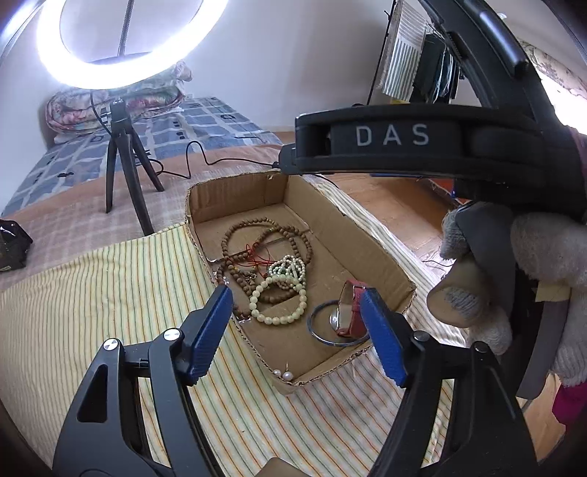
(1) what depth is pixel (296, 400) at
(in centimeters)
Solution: 16.2 centimeters.
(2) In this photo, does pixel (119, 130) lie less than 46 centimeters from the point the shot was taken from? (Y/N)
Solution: Y.
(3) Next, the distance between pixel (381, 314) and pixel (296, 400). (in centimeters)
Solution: 13.9 centimeters.
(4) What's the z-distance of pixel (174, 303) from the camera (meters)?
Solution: 0.212 meters.
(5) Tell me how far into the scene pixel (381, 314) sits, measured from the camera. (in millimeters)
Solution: 93 millimeters.
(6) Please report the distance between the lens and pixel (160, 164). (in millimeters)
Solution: 431 millimeters.
